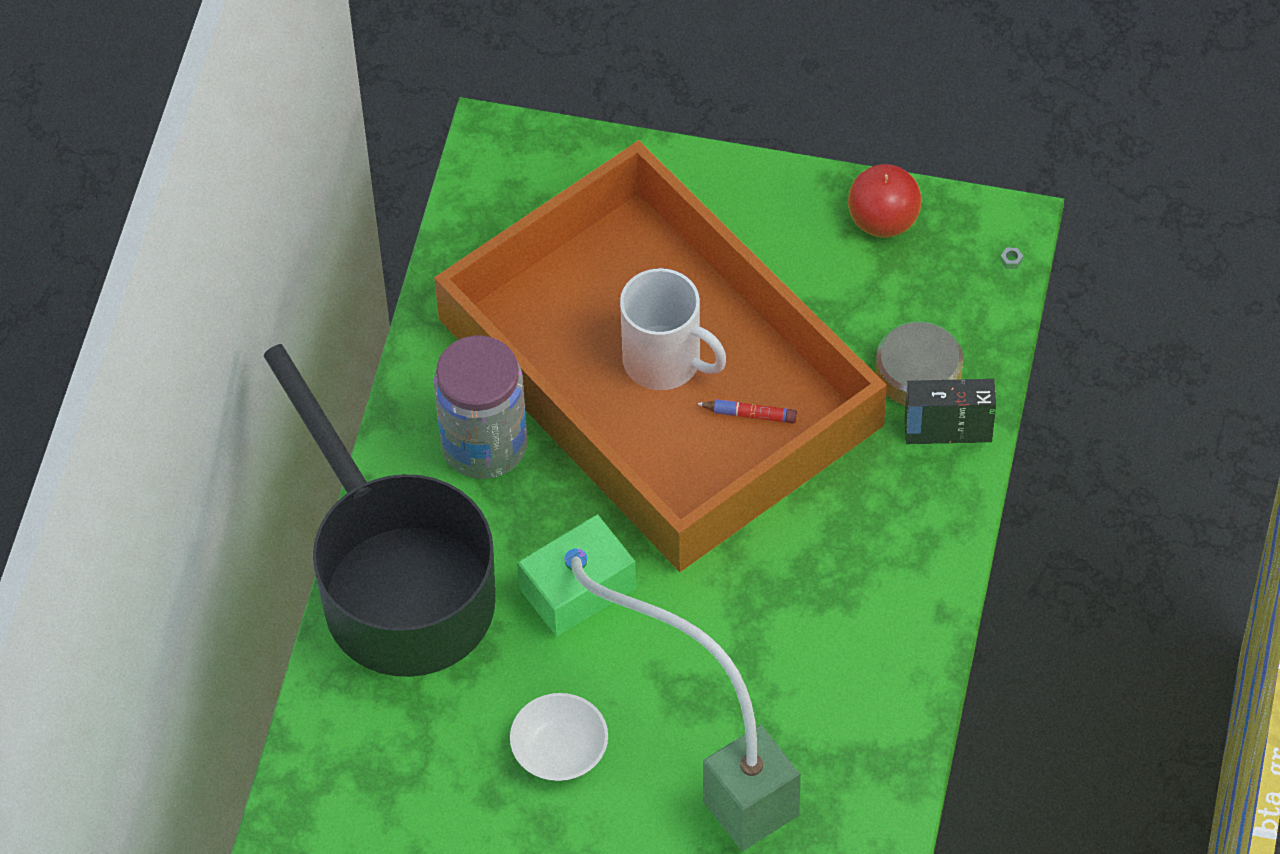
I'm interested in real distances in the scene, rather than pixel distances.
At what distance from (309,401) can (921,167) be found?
1539 millimetres

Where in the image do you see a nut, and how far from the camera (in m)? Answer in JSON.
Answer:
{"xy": [1011, 253], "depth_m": 4.089}

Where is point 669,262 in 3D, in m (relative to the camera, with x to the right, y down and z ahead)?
(0.030, -0.166, 4.093)

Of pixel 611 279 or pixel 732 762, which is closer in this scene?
pixel 732 762

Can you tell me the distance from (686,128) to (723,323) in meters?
1.25

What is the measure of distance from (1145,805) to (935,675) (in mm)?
974

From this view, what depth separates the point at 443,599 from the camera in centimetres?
389.0

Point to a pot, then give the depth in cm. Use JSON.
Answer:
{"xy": [396, 557], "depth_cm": 391.6}

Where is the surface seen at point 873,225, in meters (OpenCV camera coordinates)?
(0.234, -0.202, 4.067)

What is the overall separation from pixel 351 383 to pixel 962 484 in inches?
32.84

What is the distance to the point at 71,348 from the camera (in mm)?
5104

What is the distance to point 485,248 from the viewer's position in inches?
158.21

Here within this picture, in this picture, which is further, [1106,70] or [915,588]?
[1106,70]

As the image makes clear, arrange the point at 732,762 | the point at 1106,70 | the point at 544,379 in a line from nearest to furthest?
the point at 732,762 → the point at 544,379 → the point at 1106,70

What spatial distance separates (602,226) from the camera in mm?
4118

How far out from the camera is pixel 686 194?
404.9 centimetres

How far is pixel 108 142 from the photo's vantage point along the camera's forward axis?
5272mm

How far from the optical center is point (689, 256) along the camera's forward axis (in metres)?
4.10

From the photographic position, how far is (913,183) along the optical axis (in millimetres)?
4073
